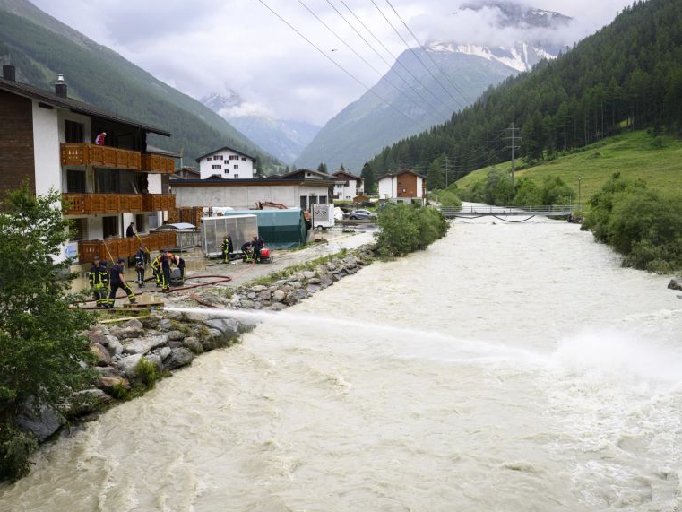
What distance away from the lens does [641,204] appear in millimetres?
37833

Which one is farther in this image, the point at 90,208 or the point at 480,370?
the point at 90,208

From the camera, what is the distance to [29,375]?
11.8 meters

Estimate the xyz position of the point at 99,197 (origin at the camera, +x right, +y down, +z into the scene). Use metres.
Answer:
(-12.21, -2.95, 29.91)

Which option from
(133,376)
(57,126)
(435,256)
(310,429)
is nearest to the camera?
(310,429)

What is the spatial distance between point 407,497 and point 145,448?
19.1 feet

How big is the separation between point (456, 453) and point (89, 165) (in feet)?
85.2

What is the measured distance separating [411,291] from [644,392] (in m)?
17.6

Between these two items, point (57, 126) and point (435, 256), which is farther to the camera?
point (435, 256)

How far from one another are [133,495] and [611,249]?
45.0m

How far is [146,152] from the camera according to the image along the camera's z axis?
125ft

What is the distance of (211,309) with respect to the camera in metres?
22.9

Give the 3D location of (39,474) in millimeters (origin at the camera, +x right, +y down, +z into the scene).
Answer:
(-5839, 4247, 11490)

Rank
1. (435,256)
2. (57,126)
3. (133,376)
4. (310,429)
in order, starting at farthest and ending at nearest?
(435,256)
(57,126)
(133,376)
(310,429)

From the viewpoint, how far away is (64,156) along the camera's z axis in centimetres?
2891

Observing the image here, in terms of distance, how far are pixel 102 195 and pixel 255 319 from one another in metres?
12.7

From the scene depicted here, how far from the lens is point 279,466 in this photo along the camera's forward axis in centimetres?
1149

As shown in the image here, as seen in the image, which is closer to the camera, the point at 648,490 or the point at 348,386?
the point at 648,490

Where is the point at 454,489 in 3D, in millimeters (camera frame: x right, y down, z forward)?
(2071, 4236, 10443)

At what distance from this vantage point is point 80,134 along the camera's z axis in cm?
3161

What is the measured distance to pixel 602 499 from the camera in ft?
32.4

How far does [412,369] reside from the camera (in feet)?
56.8

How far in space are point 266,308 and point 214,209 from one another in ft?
118
